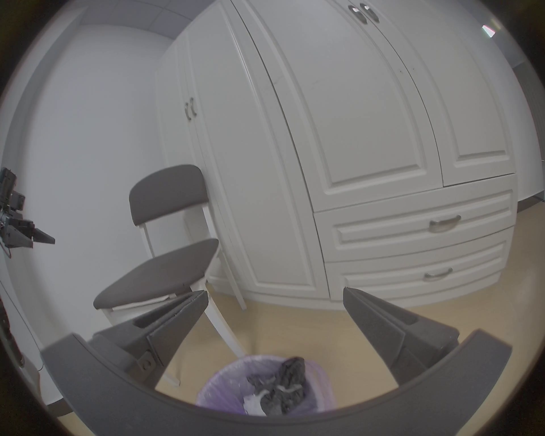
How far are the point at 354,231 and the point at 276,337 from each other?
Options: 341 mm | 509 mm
509 mm

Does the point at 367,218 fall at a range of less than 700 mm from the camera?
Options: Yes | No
Yes

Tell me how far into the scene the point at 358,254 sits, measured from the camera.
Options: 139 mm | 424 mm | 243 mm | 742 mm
424 mm

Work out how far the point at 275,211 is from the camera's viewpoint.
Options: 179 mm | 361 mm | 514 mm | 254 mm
514 mm

